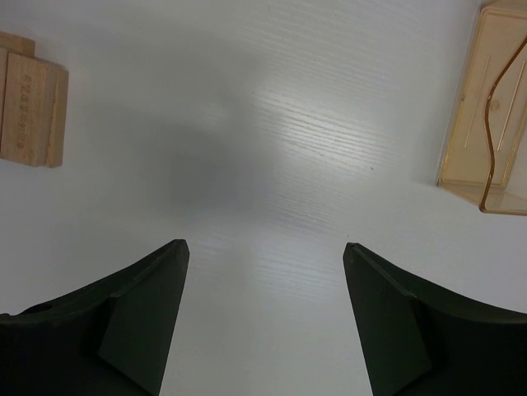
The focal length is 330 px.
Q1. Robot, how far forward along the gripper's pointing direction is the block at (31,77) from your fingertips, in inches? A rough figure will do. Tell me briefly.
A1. Looks like 5 inches.

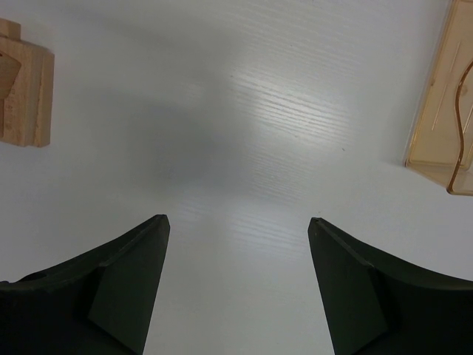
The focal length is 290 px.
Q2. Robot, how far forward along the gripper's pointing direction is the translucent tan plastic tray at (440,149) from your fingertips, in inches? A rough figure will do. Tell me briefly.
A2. Looks like 5 inches.

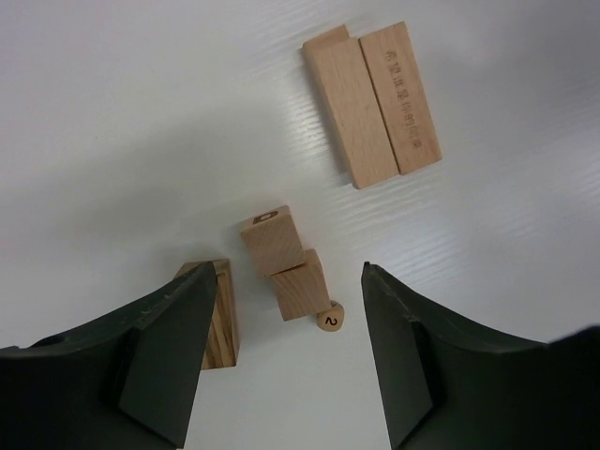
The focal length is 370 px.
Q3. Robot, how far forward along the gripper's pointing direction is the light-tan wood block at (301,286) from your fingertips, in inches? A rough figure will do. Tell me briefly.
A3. Looks like 1 inch.

